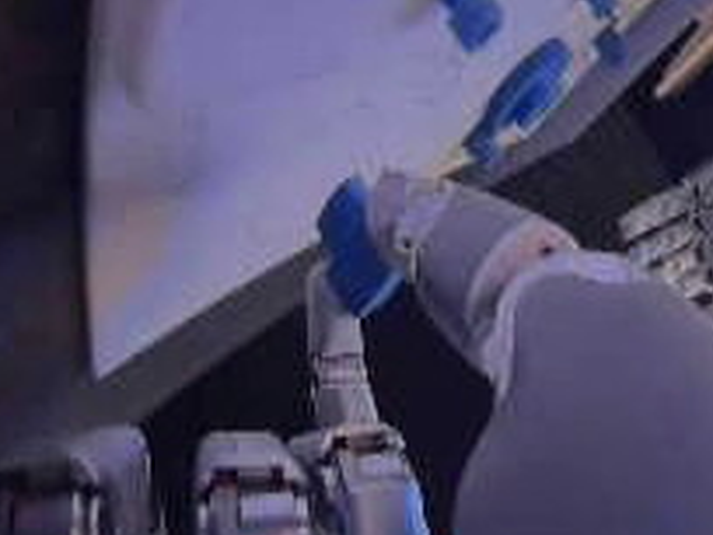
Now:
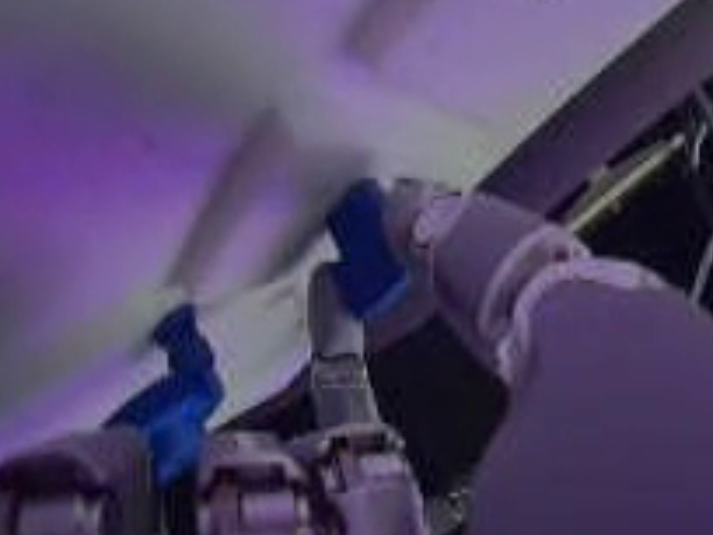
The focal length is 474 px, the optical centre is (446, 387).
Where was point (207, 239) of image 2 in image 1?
out of view
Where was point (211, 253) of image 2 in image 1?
out of view
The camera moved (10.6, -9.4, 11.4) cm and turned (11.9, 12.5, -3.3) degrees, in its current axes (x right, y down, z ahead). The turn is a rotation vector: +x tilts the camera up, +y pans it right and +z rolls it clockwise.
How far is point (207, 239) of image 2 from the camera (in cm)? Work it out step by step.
In image 1: out of view, so can't triangulate
Depth by eye ≈ 10.1 cm
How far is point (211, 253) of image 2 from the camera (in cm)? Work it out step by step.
In image 1: out of view, so can't triangulate
Depth by eye ≈ 10.3 cm
